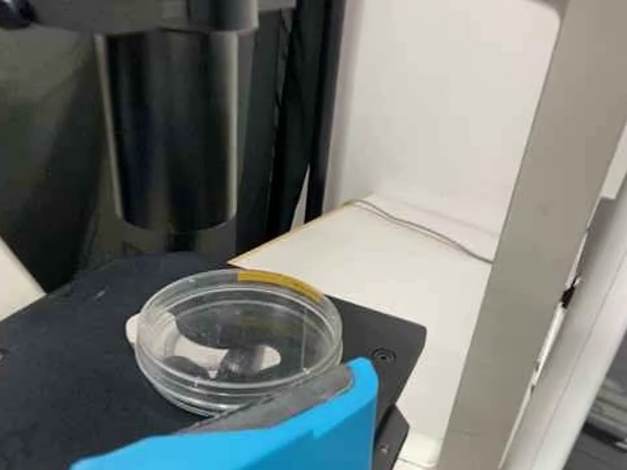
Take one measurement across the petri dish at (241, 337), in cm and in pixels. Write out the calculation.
Physical span ≈ 9.5 cm
Opposite edges: (140, 369), (329, 301)
Span in the image = sqrt((329 - 140)^2 + (369 - 301)^2) = 201 px
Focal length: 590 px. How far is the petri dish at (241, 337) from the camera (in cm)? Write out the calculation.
Depth = focal length * physical span / span in the image = 590 * 9.5 / 201 = 27.9 cm
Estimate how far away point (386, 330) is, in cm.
32.1
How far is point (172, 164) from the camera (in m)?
0.213
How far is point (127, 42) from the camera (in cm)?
19.1
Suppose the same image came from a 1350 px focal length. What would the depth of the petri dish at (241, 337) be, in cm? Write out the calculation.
Depth = focal length * physical span / span in the image = 1350 * 9.5 / 201 = 63.8 cm
